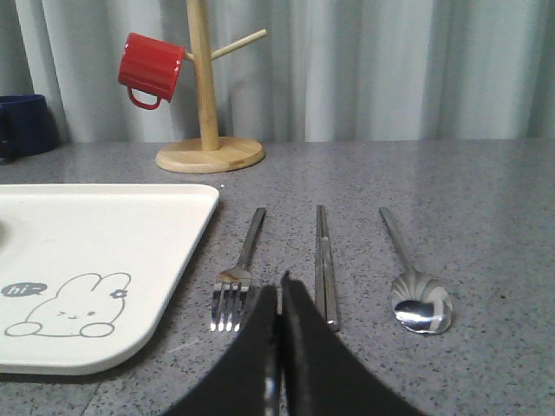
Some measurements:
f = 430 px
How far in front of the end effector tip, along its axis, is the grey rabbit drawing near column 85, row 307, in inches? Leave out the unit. 5.6
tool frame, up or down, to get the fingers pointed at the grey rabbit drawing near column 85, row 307 down
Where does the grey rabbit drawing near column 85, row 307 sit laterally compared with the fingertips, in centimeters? left: 12.9
